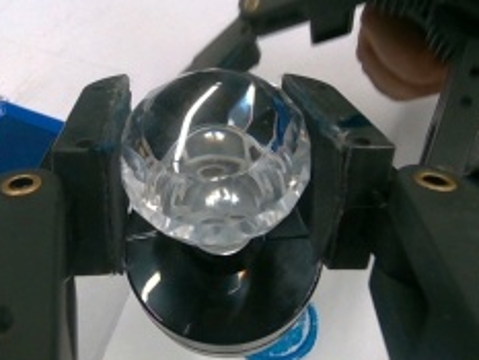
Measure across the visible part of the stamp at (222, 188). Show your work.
Physical size ≈ 6.3 cm
Endpoints: (222, 70), (222, 354)
Size in the image = 354 - 70 = 284 px
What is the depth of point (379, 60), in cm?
19.4
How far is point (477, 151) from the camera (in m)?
0.14
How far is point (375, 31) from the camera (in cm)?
18.4
